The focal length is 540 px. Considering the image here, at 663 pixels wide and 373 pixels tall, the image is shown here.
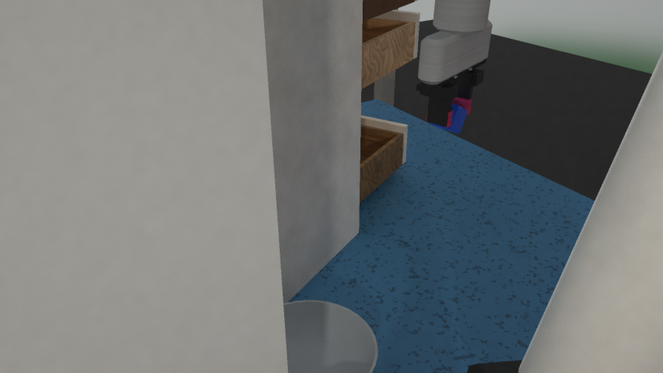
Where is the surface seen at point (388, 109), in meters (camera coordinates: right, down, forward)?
(0.139, -0.190, 1.325)

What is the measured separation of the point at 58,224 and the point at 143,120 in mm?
51

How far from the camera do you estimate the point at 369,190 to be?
91.2 cm

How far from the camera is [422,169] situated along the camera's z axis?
1.036m

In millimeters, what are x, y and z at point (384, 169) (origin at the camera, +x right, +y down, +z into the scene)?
(93, -31, 945)

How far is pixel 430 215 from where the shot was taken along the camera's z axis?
0.886m

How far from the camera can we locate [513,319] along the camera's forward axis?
0.670 meters

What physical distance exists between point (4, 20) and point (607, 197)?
0.249m

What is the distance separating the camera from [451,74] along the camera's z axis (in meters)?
0.542

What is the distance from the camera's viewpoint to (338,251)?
79.8 cm

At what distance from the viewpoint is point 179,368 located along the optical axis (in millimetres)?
260

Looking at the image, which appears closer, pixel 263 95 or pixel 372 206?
pixel 263 95

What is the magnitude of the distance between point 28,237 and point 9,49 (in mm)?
69

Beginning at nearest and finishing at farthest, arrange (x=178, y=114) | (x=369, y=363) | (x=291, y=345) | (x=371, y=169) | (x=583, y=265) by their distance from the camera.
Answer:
(x=178, y=114)
(x=583, y=265)
(x=369, y=363)
(x=291, y=345)
(x=371, y=169)

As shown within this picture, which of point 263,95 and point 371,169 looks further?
point 371,169

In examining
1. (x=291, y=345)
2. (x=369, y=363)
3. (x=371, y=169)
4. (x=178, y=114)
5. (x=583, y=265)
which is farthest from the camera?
(x=371, y=169)

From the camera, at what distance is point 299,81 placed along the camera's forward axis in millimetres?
601

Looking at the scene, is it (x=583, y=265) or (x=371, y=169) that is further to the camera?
(x=371, y=169)

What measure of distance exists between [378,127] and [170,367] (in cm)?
79.1

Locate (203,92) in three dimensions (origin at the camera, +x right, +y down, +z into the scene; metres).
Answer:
(-0.050, -0.037, 0.208)

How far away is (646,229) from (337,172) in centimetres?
52.2

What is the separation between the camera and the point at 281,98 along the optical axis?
0.580 metres

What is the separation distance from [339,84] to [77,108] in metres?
0.511
